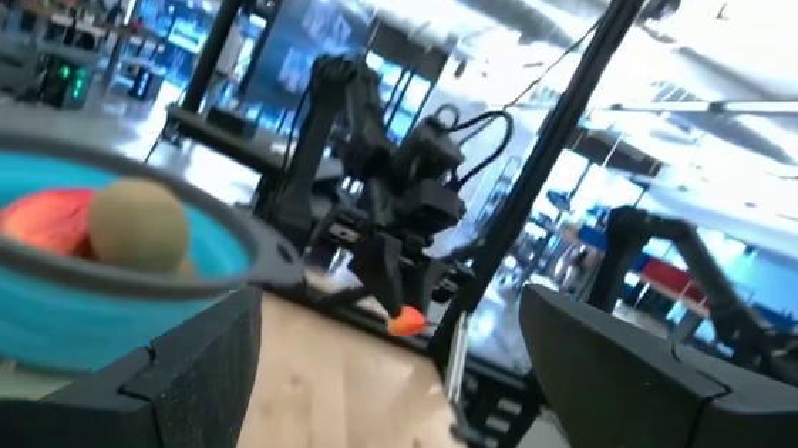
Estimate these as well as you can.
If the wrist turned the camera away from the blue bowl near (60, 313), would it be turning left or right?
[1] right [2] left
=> [1] right
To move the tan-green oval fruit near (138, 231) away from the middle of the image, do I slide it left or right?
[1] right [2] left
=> [2] left
